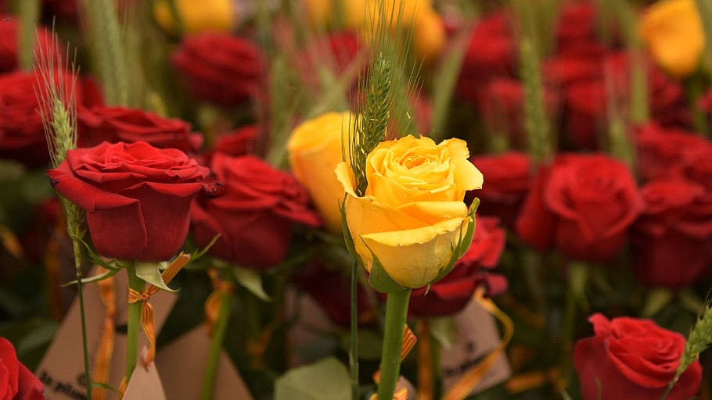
Query: Width of the red rose in background at (132, 197) please.
A) 11.5 cm
B) 25.1 cm
C) 5.3 cm
Result: C)
Query: Which of the yellow ribbon at (150, 308) and the paper tag at (473, 349) is the camera farther from?
A) the paper tag
B) the yellow ribbon
Result: A)
Query: how far is it the paper tag at (473, 349) to the yellow ribbon at (150, 308)
A) 16.6 cm
B) 8.0 cm
Result: A)
Query: What is the distance between the camera and the red rose in background at (132, 197)?
A) 73.8 cm
B) 46.5 cm
Result: B)
